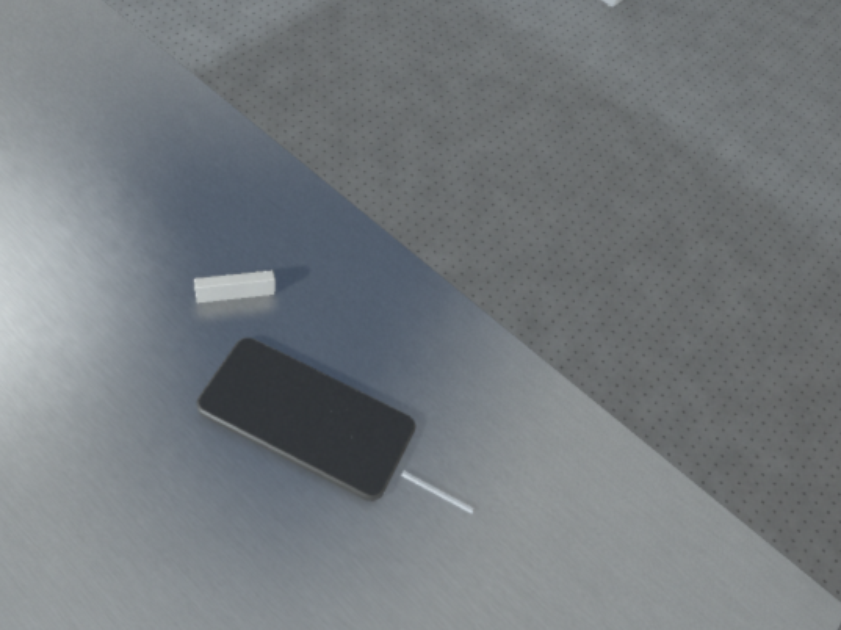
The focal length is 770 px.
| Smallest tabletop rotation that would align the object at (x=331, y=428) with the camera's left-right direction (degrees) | 24 |
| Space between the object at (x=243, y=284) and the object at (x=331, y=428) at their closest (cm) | 4.0 |
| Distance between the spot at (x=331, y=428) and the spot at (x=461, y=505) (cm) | 10.7 |
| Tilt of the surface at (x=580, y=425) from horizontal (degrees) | 0 |
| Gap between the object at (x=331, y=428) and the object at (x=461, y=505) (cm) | 0.5 |
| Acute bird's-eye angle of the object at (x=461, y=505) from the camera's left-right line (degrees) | 25 |
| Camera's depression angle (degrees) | 55 |
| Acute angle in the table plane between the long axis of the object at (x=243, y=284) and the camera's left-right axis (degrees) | 15 |
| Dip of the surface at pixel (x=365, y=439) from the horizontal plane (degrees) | 0 |
